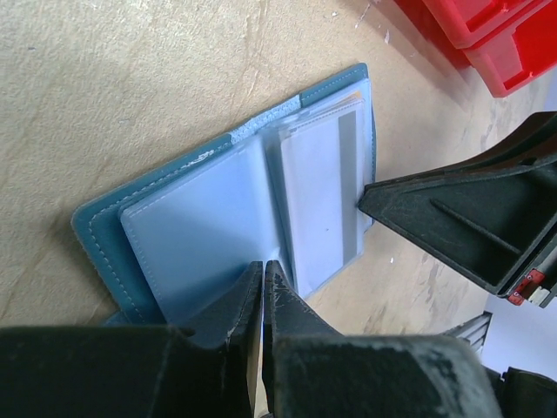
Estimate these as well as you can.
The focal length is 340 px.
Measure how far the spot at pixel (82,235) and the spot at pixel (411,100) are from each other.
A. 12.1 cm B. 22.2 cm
B.
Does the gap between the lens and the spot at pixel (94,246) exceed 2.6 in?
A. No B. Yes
B.
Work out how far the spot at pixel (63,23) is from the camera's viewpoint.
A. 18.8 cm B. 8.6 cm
B.
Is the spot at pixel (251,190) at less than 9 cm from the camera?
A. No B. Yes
A.
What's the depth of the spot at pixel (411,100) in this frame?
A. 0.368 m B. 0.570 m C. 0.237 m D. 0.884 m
C.
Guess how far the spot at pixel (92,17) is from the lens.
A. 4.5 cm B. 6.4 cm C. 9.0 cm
C.
